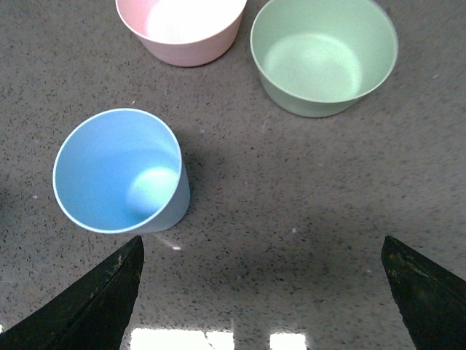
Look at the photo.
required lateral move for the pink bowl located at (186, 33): Left.
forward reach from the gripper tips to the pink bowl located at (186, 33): 10.1 inches.
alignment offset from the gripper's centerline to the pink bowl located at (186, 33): Left 2.2 inches and up 2.0 inches.
